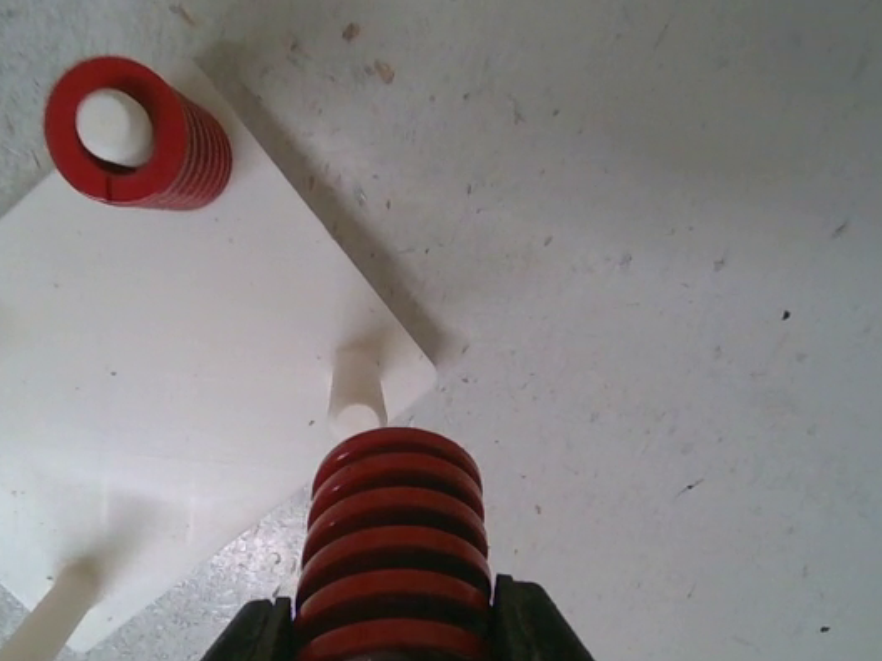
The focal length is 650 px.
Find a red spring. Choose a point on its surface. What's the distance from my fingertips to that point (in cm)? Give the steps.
Where the fingertips would meet: pixel (378, 621), depth ≈ 9.6 cm
Red spring: pixel (186, 171), depth ≈ 14.5 cm
Forward = object depth - fingertip depth = 14.5 - 9.6 = 4.9 cm
Right of the fingertips ≈ -4.3 cm
Down from the fingertips ≈ -8.4 cm
Distance = sqrt(forward^2 + right^2 + down^2) = sqrt(4.9^2 + (-4.3)^2 + (-8.4)^2) = 10.6 cm
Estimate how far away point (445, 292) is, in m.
0.212
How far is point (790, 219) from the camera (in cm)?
21.1
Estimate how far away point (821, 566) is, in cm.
24.5
